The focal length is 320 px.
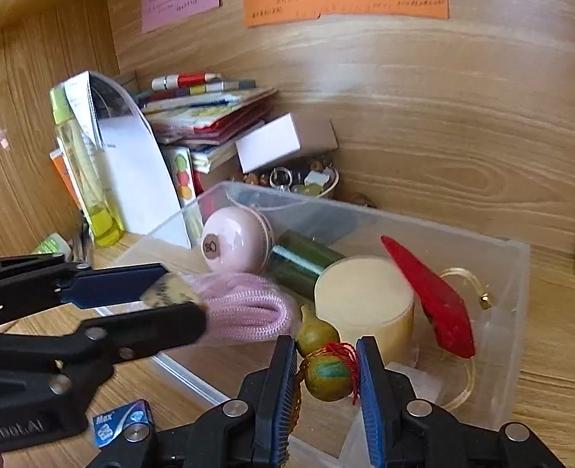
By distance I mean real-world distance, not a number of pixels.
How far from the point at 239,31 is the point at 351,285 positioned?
309mm

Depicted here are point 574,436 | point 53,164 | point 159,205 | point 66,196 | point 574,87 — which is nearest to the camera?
point 574,436

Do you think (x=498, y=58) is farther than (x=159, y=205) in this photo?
No

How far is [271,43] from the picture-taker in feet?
1.006

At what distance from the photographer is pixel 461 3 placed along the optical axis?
0.192m

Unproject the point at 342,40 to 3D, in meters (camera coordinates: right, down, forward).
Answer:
(0.047, -0.188, 0.269)

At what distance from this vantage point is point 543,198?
238mm

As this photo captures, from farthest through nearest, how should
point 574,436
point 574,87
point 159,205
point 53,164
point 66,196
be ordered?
point 66,196, point 53,164, point 159,205, point 574,87, point 574,436

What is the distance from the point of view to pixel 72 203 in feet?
1.365

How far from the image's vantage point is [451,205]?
299mm

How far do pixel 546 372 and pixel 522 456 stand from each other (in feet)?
0.577

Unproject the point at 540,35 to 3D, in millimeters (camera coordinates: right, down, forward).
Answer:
(198, -174, 168)

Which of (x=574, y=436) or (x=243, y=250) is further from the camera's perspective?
(x=243, y=250)

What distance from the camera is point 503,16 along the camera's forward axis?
0.583 ft

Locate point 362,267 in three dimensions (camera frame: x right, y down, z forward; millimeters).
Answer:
(42, 19, 177)

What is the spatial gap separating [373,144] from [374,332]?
0.728 feet

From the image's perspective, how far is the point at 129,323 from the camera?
108mm

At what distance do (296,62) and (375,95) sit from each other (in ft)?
0.297

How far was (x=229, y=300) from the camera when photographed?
0.204 m

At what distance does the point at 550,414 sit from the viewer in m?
0.134

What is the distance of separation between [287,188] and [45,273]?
0.708 ft
